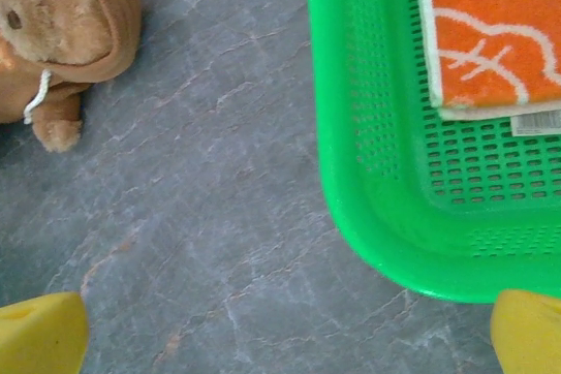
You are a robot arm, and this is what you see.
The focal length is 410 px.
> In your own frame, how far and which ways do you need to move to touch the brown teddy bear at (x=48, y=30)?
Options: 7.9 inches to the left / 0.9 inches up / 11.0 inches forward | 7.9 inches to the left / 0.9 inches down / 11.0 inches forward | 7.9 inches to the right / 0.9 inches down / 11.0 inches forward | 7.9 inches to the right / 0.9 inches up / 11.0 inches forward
7.9 inches to the left / 0.9 inches up / 11.0 inches forward
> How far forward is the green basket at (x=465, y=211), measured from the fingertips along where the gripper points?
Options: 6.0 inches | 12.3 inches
6.0 inches
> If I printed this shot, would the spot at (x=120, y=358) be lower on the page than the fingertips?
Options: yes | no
yes
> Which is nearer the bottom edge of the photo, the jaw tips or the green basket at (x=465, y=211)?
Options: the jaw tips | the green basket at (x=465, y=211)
the jaw tips
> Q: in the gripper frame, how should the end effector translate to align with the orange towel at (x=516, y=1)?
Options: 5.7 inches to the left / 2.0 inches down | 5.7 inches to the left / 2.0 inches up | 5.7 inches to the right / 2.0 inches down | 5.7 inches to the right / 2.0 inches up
5.7 inches to the right / 2.0 inches up
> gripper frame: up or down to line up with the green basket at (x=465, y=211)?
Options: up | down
down
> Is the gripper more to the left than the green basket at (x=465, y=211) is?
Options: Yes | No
Yes
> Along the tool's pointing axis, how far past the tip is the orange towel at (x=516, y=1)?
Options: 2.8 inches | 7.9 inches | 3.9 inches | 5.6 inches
7.9 inches
